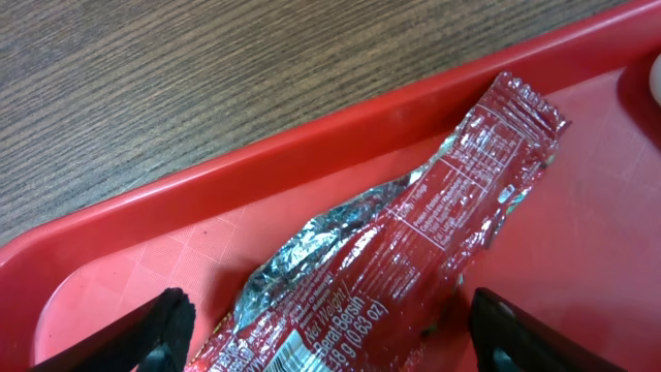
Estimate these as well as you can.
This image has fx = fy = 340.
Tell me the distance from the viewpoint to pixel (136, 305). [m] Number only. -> 0.111
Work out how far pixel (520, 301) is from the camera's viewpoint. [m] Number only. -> 0.100
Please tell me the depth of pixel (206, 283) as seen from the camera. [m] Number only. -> 0.109
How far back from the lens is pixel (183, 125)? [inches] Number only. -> 4.5
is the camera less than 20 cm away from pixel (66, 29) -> Yes.
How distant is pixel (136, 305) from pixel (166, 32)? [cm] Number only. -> 9.4
